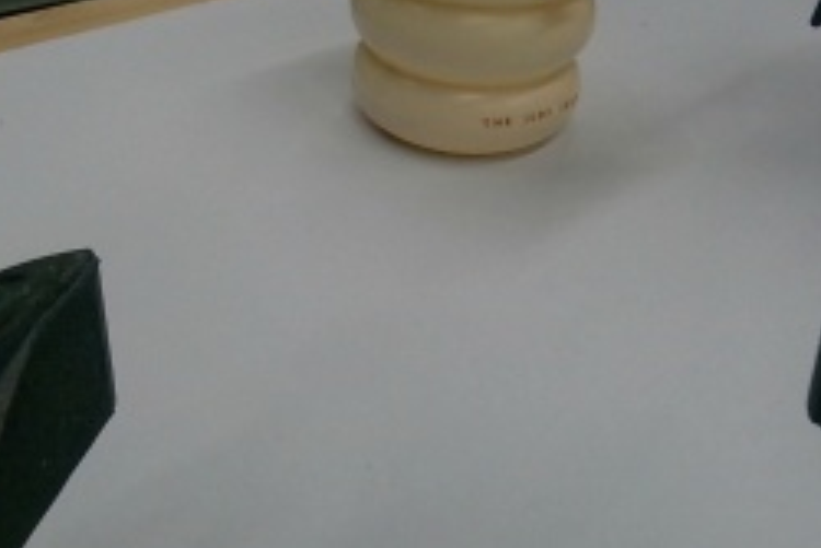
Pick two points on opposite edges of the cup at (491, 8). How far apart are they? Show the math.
Real size ≈ 9.7 cm
Endpoints: (353, 8), (596, 8)
Size in pixels = 596 - 353 = 243 px
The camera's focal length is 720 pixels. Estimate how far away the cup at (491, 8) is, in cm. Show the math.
Depth = focal length · real size / size in pixels = 720 · 9.7 / 243 = 28.7 cm
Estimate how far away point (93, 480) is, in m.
0.179
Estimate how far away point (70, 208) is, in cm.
26.8
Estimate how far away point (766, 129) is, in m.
0.338
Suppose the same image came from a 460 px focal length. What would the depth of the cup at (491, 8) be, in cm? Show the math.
Depth = focal length · real size / size in pixels = 460 · 9.7 / 243 = 18.4 cm
